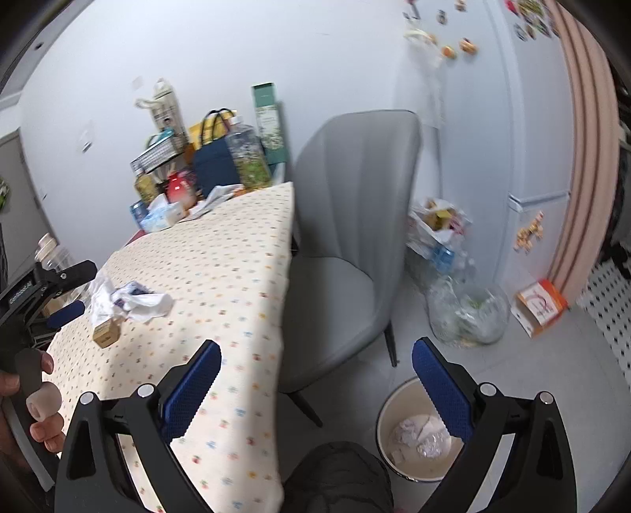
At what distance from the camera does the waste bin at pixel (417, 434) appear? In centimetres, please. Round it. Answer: Around 50 centimetres
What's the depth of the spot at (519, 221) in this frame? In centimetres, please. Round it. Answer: Around 61 centimetres
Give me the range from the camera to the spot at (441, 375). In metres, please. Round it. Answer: Around 0.08 metres
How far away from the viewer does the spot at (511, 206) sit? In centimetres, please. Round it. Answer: Around 62 centimetres
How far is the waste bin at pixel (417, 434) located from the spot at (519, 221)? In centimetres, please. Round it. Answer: Around 76 centimetres
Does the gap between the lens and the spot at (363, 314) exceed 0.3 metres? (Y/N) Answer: Y
